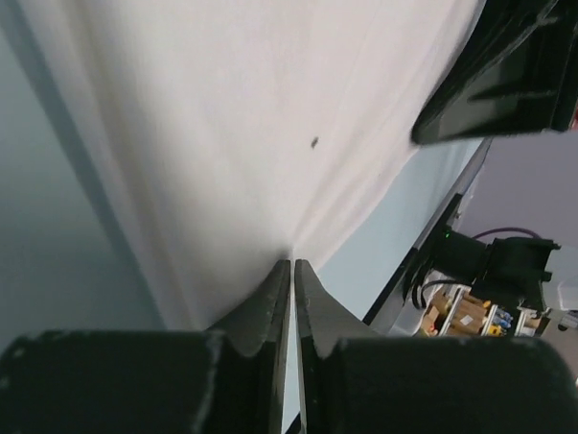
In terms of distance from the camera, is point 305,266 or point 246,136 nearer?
point 246,136

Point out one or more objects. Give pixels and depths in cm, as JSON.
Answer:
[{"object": "large white cloth t-shirt", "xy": [271, 107], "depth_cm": 11.5}]

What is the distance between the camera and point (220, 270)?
124mm

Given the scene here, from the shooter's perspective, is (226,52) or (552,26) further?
(552,26)

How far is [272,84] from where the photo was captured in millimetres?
111

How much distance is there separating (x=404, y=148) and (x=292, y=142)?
135 millimetres

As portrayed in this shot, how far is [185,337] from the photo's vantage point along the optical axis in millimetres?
35

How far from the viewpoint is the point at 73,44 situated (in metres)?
0.062

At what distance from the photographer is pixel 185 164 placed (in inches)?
3.64

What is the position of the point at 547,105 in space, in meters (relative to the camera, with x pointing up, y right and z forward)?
(0.065, 0.150, 0.214)

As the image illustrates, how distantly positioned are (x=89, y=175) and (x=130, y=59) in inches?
0.93

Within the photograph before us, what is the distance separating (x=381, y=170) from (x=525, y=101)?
0.096 m

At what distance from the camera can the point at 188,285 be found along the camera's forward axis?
0.371 ft

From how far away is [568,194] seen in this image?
68.0 centimetres

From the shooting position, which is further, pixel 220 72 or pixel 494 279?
pixel 494 279

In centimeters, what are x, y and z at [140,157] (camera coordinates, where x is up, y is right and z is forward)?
(1.3, -3.2, 8.1)

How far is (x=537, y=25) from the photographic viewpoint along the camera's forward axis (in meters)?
0.194

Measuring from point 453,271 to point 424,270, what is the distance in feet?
0.143
